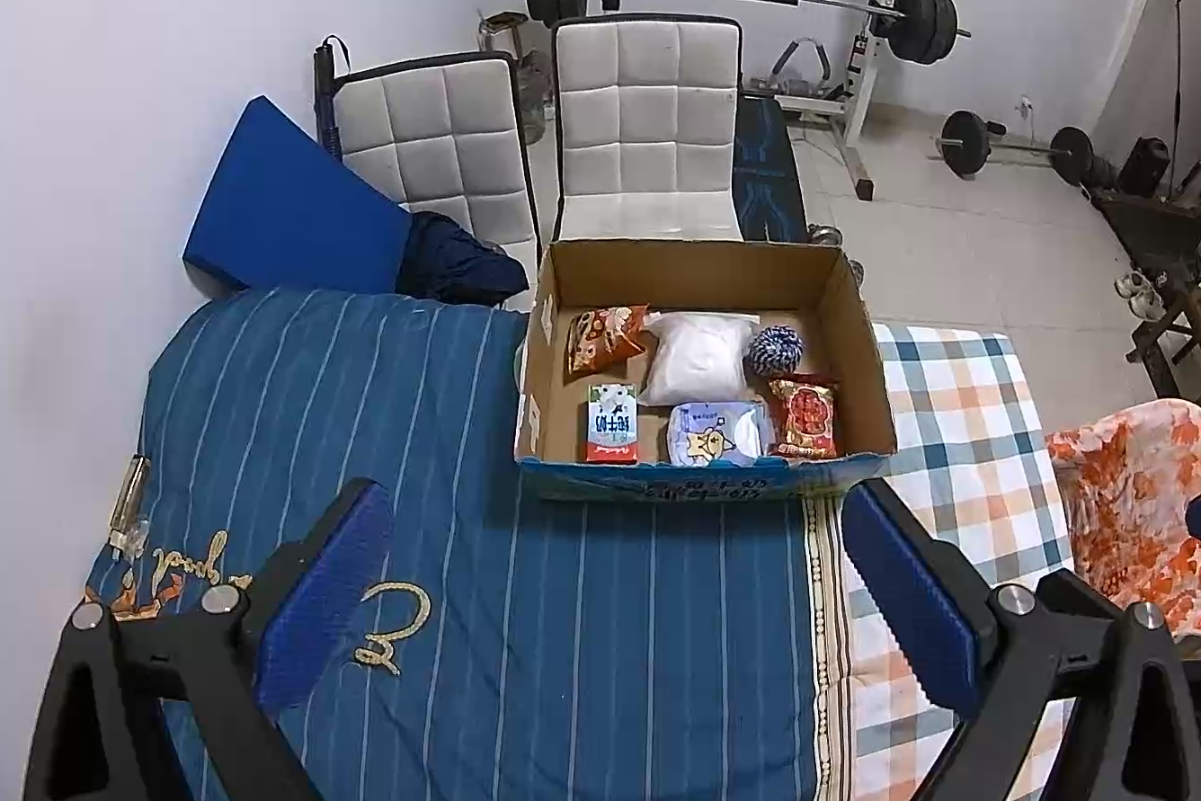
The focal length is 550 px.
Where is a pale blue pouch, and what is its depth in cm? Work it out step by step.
Pixel: (714, 433)
Edge pixels: (666, 435), (767, 433)
Size in pixels = √((767 - 666)² + (435 - 433)²) = 101 px
Actual size ≈ 10.0 cm
Distance from the camera = focal length · actual size / size in pixels = 550 · 10.0 / 101 = 54.5 cm
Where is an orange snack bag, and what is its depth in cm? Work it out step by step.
Pixel: (601, 334)
Edge pixels: (566, 350), (645, 327)
Size in pixels = √((645 - 566)² + (350 - 327)²) = 82 px
Actual size ≈ 8.9 cm
Distance from the camera = focal length · actual size / size in pixels = 550 · 8.9 / 82 = 59.7 cm
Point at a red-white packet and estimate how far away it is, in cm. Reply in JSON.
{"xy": [610, 424], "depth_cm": 53.3}
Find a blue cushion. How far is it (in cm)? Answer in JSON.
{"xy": [287, 204], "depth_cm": 75.5}
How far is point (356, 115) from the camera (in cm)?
92.4
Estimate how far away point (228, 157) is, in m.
0.653
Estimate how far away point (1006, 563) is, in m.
0.443
